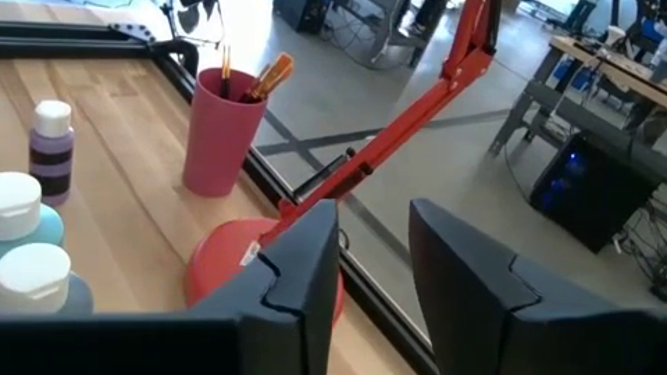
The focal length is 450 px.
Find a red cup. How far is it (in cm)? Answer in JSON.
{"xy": [224, 120], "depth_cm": 45.1}
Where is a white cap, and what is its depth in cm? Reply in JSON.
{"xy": [32, 271], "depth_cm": 18.8}
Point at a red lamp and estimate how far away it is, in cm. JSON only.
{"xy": [234, 243], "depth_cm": 42.9}
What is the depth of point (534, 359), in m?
0.056
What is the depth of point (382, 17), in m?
3.416
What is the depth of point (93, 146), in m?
0.505
